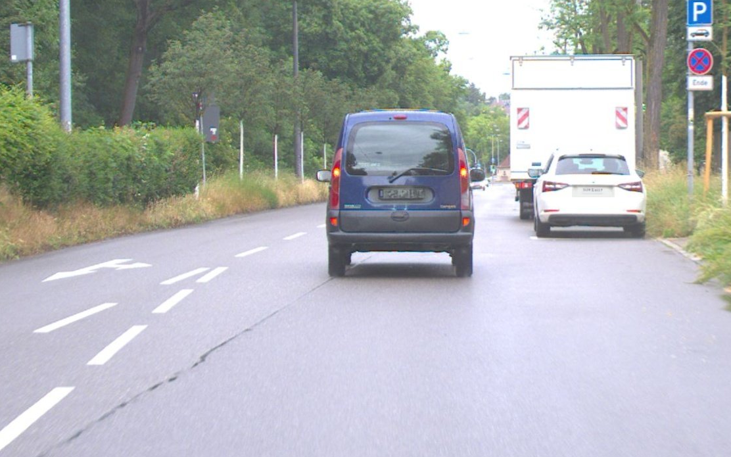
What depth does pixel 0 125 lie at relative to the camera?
30.4m

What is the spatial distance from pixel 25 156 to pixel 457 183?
983 cm

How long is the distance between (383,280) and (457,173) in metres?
1.47

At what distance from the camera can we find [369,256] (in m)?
24.4

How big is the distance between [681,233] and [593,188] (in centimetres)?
159

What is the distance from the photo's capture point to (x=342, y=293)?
860 inches

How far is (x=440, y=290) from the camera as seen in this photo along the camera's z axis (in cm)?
2362

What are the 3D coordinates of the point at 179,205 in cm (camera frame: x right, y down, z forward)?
(-384, -48, 4657)

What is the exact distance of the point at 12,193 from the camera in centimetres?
3242

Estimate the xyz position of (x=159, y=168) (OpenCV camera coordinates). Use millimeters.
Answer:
(-4026, -1179, 44153)

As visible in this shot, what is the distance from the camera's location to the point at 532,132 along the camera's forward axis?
150ft

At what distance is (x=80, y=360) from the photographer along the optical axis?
15552mm

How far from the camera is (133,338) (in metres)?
17.0

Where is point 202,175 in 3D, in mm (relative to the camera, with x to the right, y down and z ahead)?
(-3525, -1140, 48952)

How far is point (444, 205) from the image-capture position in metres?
23.8
